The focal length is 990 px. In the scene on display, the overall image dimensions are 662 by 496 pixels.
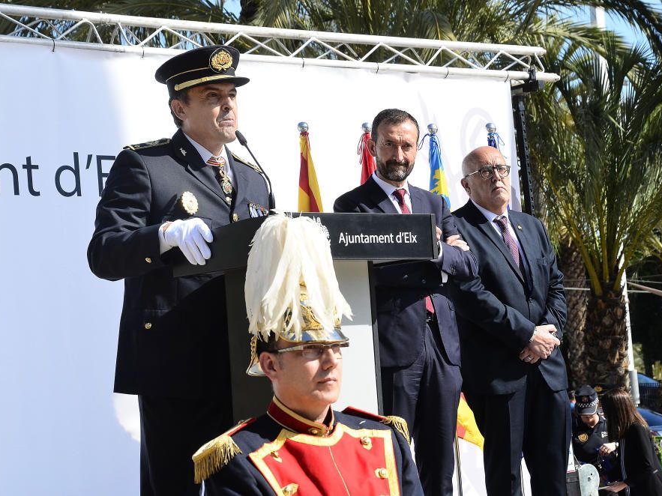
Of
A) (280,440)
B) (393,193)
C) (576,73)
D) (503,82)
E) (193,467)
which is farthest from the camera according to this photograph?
(576,73)

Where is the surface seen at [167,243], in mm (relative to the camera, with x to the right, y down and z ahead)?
(-493, -15, 3002)

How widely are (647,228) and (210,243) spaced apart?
10425 mm

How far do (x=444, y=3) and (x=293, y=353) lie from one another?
9.27 metres

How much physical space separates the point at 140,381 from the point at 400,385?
1.16m

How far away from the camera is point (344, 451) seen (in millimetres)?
2535

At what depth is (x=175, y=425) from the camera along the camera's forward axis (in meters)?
3.23

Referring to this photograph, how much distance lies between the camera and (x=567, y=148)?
11.8 metres

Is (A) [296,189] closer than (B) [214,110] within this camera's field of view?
No

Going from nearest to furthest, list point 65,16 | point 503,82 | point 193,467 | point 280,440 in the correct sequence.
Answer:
point 280,440, point 193,467, point 65,16, point 503,82

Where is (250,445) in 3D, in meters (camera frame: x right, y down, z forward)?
(-0.20, 0.49, 2.46)

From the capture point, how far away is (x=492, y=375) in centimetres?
447

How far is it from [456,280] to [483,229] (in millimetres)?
751

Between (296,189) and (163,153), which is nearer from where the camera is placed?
(163,153)

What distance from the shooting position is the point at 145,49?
603cm

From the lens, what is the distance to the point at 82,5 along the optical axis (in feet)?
35.6

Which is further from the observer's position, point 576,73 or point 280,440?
point 576,73

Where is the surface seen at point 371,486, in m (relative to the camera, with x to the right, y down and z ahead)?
(0.10, 0.60, 2.50)

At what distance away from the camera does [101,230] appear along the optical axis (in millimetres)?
3271

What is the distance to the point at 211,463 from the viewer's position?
7.95ft

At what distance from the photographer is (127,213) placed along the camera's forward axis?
130 inches

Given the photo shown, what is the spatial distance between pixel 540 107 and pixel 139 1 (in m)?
4.83

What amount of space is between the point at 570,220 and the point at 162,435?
9765 mm
